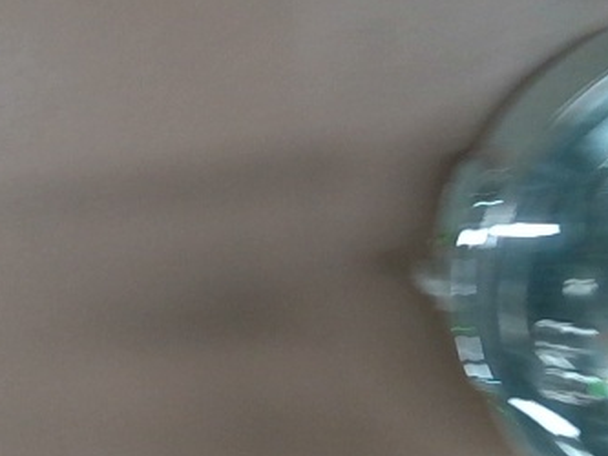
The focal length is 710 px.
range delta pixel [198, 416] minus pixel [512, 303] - 150 mm
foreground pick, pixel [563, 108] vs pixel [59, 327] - pixel [563, 108]
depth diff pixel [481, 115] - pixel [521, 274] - 73 mm
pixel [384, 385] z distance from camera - 477 mm
